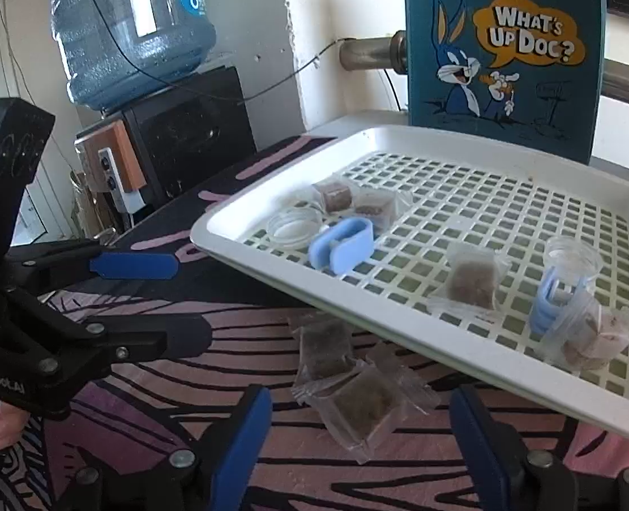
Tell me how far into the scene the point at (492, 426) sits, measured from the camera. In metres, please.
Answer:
0.077 metres
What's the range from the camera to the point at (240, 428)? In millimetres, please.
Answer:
86 millimetres
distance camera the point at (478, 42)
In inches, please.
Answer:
13.5 inches
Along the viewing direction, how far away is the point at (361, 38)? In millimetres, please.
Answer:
576 millimetres
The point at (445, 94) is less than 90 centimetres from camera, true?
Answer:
yes
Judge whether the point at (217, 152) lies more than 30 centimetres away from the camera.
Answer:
yes
